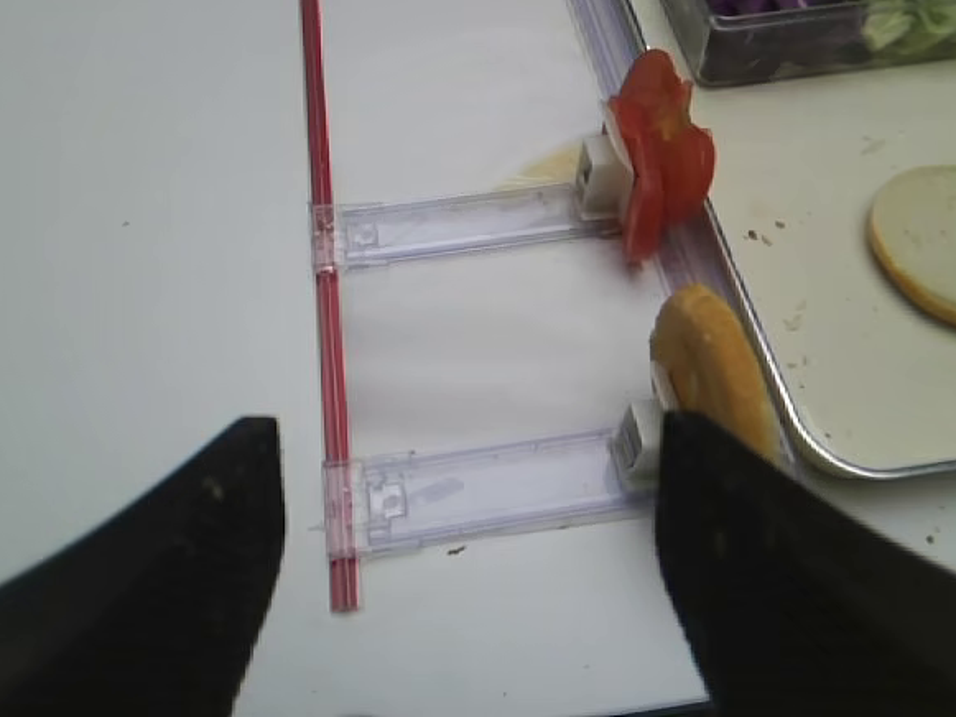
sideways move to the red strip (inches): 2.2 left
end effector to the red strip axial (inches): 8.3
